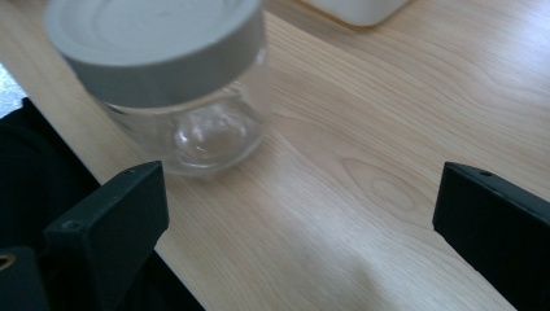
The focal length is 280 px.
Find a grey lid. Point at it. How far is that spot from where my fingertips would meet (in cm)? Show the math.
Where the fingertips would meet: pixel (296, 171), depth ~ 11.2 cm
Grey lid: pixel (153, 52), depth ~ 8.6 cm
Ahead = object depth - fingertip depth = 8.6 - 11.2 = -2.6 cm
Right of the fingertips ~ -4.6 cm
Down from the fingertips ~ -3.8 cm
Total distance = sqrt(ahead**2 + right**2 + down**2) = sqrt((-2.6)**2 + (-4.6)**2 + (-3.8)**2) = 6.5 cm
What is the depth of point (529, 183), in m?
0.151
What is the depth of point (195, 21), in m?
0.104
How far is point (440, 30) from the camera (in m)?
0.223
